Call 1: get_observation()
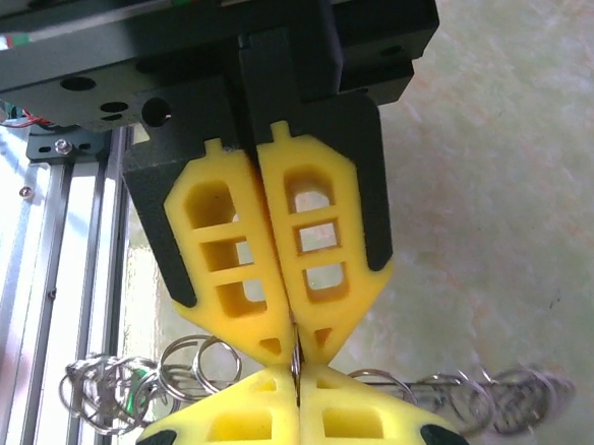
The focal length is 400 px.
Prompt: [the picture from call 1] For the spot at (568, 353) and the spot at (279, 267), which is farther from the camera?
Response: spot at (568, 353)

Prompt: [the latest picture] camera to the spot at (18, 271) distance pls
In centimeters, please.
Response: 30.6

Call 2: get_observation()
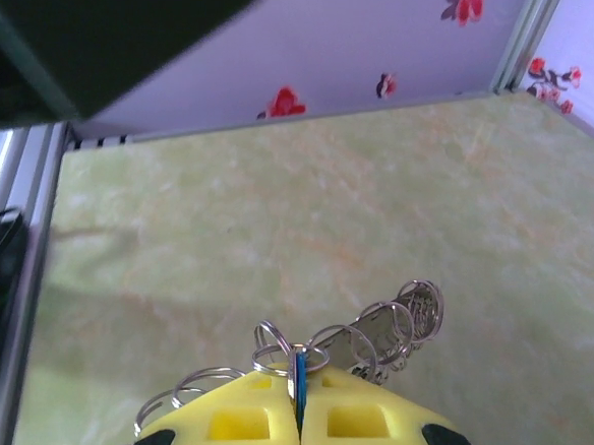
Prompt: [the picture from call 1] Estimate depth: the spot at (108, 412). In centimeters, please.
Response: 26.0

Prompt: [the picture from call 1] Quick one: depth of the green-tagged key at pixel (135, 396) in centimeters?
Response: 26.0

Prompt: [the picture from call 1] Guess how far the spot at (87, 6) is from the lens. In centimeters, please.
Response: 7.9

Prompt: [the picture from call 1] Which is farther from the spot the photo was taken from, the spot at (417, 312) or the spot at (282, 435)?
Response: spot at (417, 312)

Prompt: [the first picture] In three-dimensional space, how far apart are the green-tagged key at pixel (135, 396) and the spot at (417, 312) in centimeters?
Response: 21.1

